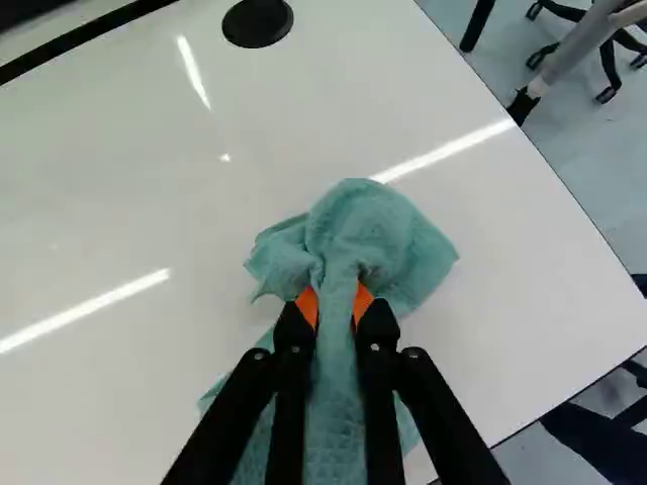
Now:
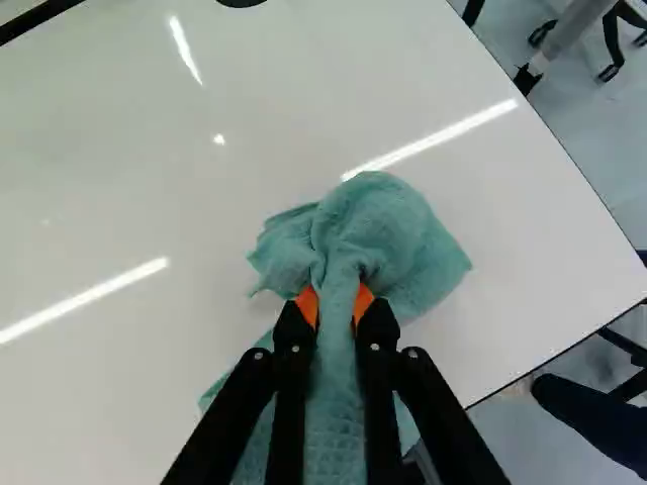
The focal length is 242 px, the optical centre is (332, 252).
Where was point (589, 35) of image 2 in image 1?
[588, 60]
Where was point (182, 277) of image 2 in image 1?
[184, 290]
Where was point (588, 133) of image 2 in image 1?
[587, 154]
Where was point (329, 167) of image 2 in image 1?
hidden
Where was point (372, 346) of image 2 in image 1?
on the gripper
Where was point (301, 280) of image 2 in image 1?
moved
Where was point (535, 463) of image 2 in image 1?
out of view
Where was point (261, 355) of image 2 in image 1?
on the gripper
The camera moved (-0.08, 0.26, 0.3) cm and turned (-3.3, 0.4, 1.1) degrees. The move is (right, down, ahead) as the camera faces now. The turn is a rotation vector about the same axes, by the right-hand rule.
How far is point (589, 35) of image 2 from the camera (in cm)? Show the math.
Same point in image 1: (588, 60)
Lens distortion: too large to triangulate
Estimated depth ≈ 121.6 cm
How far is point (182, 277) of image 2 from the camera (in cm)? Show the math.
Same point in image 1: (184, 290)
Lens distortion: small
With the camera's turn undone = (184, 290) rotated by (3.3, -0.4, -1.1) degrees = (183, 279)
Shift in y = 279 - 277 = 2 px, too small to triangulate
Estimated depth ≈ 21.3 cm
